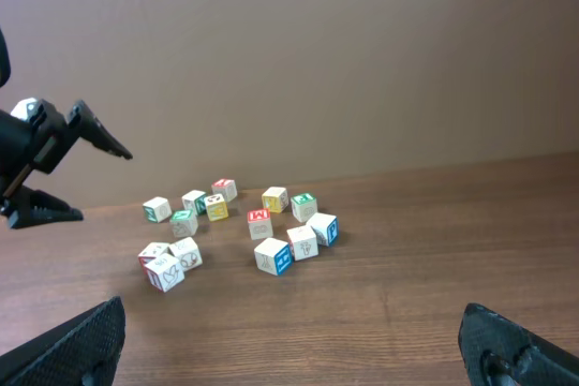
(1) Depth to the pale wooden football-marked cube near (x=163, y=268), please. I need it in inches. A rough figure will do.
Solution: 16 inches
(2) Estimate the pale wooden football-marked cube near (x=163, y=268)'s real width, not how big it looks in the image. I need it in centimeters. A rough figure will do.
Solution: 4 centimeters
